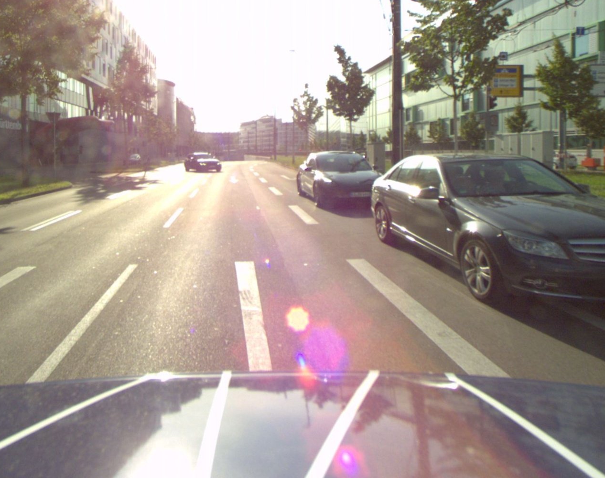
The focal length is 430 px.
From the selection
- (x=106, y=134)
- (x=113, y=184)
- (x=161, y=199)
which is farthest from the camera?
(x=106, y=134)

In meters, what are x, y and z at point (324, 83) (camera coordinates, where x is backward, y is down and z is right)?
(-21.25, -7.70, 1.05)

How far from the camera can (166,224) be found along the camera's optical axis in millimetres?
9955

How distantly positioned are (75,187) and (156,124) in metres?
28.9

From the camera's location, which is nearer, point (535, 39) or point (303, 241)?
point (303, 241)

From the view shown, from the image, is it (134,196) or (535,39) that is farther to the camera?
(535,39)

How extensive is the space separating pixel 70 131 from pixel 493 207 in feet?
167

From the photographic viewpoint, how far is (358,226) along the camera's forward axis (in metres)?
9.69

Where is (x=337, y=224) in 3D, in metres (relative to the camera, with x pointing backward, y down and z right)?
(-9.83, -0.34, 0.68)

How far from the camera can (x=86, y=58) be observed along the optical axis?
59.9 feet

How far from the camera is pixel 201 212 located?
454 inches

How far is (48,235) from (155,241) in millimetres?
2644

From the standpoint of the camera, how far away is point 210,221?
10254 millimetres

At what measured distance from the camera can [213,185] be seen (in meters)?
20.3

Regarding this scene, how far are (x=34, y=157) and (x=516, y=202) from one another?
5091cm

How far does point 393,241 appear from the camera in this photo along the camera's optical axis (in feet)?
23.2

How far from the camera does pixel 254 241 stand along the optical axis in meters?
8.15

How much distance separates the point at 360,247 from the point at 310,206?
522 cm

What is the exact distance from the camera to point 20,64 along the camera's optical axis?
17074mm

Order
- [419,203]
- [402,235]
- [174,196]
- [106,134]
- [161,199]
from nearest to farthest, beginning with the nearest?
[419,203], [402,235], [161,199], [174,196], [106,134]

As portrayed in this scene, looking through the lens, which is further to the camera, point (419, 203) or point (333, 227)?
point (333, 227)

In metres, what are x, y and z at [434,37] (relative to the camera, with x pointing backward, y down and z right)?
(-11.71, -5.44, 3.53)

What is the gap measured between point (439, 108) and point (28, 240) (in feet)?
272
